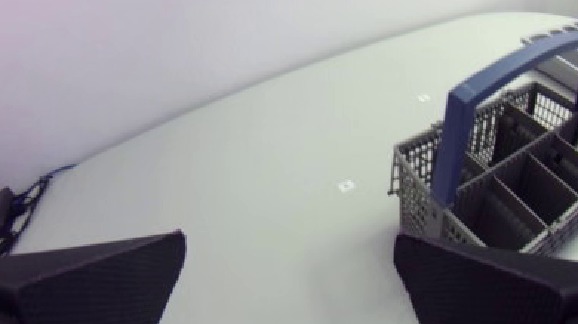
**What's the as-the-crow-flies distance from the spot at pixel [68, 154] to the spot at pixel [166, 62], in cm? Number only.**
32.1

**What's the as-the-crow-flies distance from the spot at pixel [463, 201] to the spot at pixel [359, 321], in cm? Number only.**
14.8

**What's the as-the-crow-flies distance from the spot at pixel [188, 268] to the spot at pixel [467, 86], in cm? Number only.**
35.9

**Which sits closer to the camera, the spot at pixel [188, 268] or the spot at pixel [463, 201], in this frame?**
spot at pixel [463, 201]

